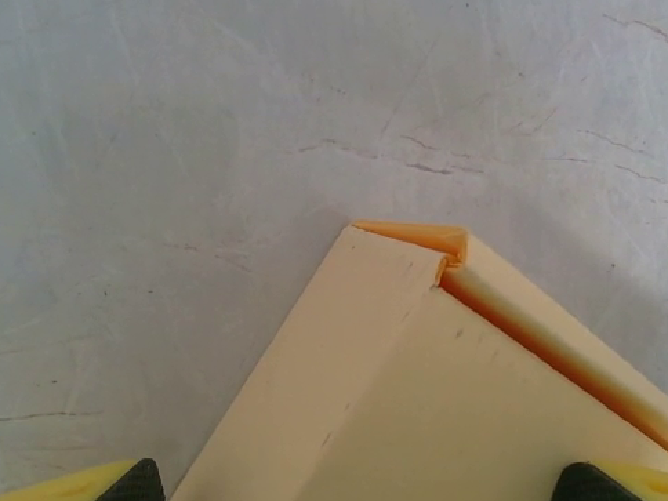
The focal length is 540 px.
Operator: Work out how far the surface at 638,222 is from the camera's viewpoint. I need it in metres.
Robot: Depth: 0.131 m.
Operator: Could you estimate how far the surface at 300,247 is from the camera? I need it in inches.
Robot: Roughly 4.2 in.
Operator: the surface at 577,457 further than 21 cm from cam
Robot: No.
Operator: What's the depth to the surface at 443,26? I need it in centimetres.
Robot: Maybe 10.8 cm.
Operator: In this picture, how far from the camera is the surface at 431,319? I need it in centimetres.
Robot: 7.2 cm from the camera.
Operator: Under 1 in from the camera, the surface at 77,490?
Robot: No.
